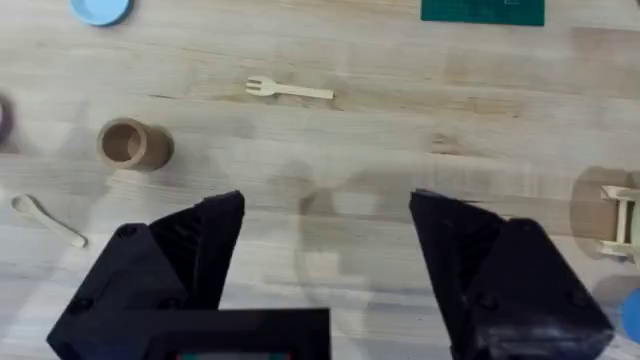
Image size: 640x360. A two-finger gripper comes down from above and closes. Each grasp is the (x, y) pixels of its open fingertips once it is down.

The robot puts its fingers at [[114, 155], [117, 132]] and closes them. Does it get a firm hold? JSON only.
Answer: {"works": false, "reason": "too_narrow"}

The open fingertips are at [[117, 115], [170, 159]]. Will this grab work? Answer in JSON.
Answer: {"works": true}

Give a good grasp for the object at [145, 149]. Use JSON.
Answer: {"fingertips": [[127, 178], [146, 116]]}

